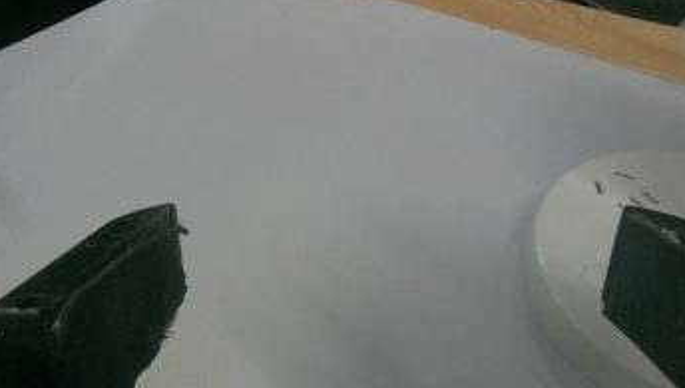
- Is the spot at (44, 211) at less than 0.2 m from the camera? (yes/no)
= no
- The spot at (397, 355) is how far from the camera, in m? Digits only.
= 0.183
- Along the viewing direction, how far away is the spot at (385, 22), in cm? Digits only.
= 36.1
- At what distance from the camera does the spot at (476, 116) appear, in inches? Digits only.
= 10.7
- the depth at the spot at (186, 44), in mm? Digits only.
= 393
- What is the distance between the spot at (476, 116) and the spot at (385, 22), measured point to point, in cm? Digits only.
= 14.0
